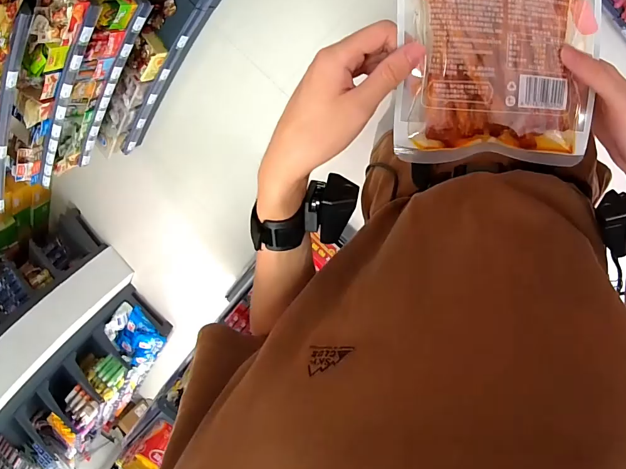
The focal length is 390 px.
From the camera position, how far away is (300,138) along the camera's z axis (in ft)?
0.871

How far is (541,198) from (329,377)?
0.250m

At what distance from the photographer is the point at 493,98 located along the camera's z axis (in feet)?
0.777

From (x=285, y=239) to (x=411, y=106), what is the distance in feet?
0.497

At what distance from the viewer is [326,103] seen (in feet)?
0.825

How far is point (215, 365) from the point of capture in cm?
34.5

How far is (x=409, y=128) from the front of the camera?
0.273 m

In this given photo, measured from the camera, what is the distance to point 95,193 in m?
2.223

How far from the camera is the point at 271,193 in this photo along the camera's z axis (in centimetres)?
29.6

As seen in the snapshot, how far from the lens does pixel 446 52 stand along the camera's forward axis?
23.2cm

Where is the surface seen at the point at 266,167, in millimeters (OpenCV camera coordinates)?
(-36, -50, 290)

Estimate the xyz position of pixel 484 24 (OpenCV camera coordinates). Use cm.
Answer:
(11.0, -14.4, 21.6)

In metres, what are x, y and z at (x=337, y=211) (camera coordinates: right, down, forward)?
(0.021, -0.019, 0.333)

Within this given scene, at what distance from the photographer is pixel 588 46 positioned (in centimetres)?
20.4
